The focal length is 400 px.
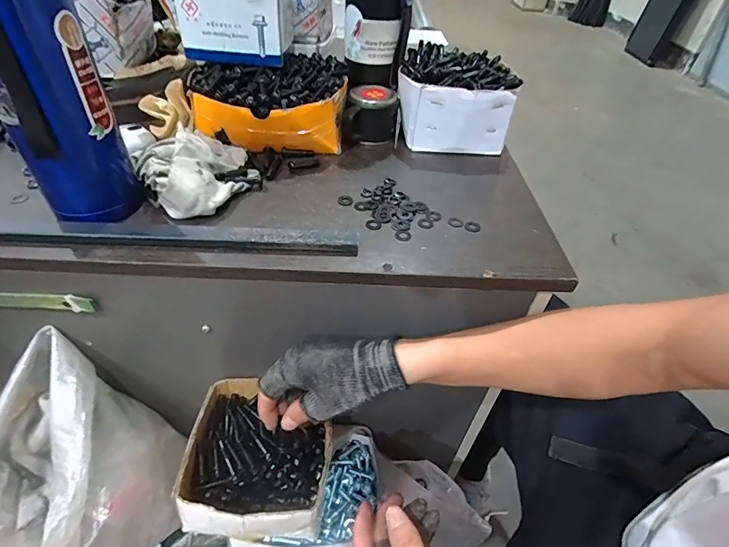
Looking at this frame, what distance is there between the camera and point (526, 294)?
1.217 feet

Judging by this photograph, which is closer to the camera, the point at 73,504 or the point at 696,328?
the point at 696,328

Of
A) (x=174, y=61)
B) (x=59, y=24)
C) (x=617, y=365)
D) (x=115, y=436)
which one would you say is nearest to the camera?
(x=59, y=24)

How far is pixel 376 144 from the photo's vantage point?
20.75 inches

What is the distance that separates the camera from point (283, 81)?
47.3 cm

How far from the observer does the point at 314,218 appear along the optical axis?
15.87 inches

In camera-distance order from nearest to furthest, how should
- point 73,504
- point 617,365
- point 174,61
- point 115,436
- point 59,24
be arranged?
point 59,24
point 617,365
point 73,504
point 115,436
point 174,61

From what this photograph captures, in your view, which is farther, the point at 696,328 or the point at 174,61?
the point at 174,61

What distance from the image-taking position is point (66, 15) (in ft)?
0.96

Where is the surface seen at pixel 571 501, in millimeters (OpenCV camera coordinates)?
(213, 234, 417)

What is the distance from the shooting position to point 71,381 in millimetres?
403

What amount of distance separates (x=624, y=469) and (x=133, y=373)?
54.0 cm

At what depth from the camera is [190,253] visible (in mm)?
355

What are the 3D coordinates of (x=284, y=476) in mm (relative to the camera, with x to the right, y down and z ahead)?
(-84, 213, 425)

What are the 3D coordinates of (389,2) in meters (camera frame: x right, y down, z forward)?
(0.031, -0.328, 0.489)

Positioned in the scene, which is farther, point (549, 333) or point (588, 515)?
point (588, 515)

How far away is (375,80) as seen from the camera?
53.1 cm

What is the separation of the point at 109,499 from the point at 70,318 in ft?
0.61

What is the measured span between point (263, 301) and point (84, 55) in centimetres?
24.9

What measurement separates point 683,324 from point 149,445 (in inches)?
20.75

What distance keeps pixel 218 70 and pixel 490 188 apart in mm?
341

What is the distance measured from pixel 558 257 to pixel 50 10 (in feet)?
1.50

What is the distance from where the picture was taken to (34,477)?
1.372 ft
